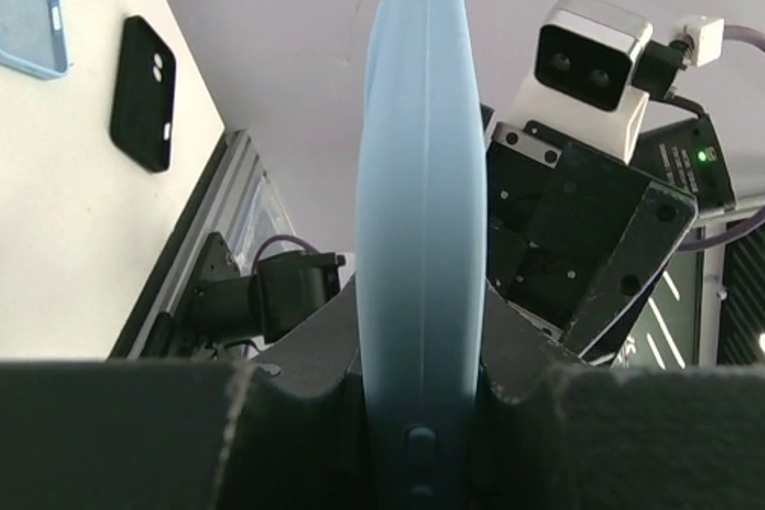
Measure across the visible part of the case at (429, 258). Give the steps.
Physical span ≈ 1.5 cm
Edges: (357, 258), (484, 258)
Apparent span = 484 - 357 = 127 px
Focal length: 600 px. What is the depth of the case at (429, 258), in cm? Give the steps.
Distance from the camera = focal length * physical span / apparent span = 600 * 1.5 / 127 = 7.1 cm
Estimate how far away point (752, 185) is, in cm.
89.2
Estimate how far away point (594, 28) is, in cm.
24.6
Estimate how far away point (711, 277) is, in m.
4.006
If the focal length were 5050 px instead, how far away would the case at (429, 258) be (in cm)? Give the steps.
Distance from the camera = focal length * physical span / apparent span = 5050 * 1.5 / 127 = 59.6 cm
